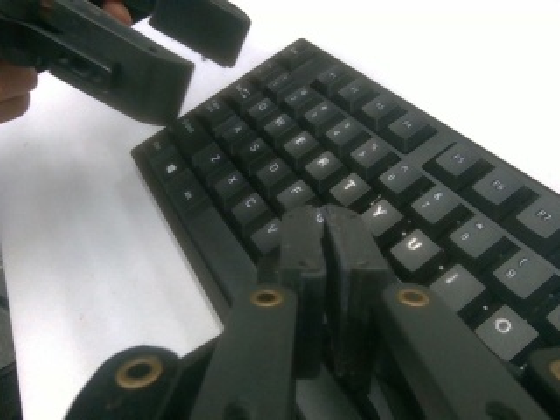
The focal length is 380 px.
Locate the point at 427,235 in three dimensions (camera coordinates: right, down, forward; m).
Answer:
(0.056, 0.010, 0.143)

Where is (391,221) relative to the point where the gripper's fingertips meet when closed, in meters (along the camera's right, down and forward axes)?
(0.033, -0.002, 0.034)

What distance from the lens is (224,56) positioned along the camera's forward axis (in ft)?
0.566

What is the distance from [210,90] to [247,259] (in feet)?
0.507

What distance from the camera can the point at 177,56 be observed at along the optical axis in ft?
0.368

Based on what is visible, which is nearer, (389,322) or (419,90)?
(389,322)

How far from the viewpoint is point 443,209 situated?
14.2 cm

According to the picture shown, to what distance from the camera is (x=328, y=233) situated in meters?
0.085

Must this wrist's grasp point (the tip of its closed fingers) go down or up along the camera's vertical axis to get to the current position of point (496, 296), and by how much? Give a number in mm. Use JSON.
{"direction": "down", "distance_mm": 22}

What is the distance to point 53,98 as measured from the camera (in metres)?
0.311

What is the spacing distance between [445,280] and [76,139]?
0.841ft

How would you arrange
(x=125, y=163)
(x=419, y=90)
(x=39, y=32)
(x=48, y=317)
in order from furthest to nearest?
(x=125, y=163) → (x=419, y=90) → (x=48, y=317) → (x=39, y=32)

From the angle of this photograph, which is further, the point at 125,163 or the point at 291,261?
the point at 125,163

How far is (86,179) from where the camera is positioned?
24.2 centimetres

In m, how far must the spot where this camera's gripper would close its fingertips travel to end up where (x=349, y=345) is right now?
0.044

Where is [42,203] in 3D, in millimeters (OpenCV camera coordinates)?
(-148, -4, 239)

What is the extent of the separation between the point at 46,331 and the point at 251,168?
0.126 meters

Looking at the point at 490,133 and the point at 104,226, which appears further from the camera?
the point at 104,226

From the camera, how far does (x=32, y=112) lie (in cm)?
30.5

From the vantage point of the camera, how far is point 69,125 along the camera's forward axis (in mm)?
282

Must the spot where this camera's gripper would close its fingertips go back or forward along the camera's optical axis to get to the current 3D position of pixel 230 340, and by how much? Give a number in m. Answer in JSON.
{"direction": "back", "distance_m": 0.055}

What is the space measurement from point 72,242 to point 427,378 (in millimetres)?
212

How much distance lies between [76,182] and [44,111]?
0.103 metres

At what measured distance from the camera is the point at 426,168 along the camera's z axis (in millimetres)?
159

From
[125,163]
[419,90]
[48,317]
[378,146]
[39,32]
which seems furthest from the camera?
[125,163]

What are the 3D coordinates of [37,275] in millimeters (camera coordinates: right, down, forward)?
(-131, 36, 206)

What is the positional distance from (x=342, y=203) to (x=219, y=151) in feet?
0.245
